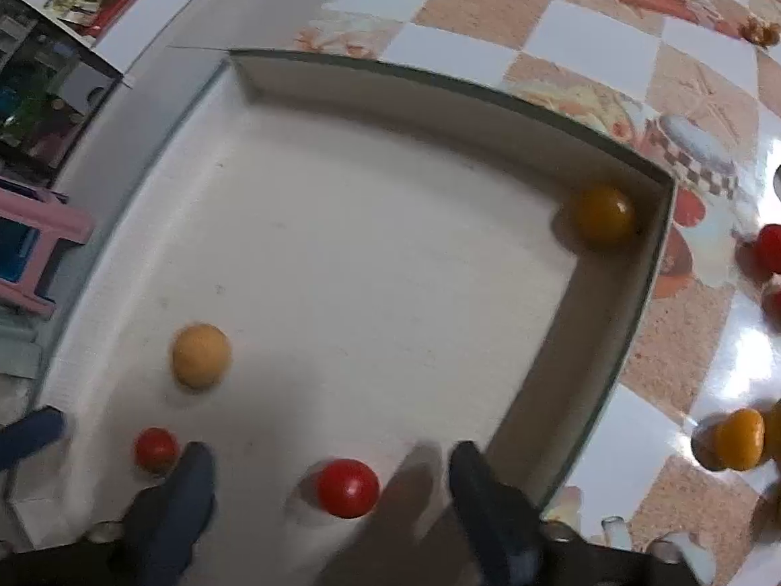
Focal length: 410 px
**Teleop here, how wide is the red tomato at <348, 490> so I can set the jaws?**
2.1 cm

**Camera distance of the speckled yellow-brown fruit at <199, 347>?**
15.1 cm

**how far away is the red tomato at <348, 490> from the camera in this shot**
12.6 cm

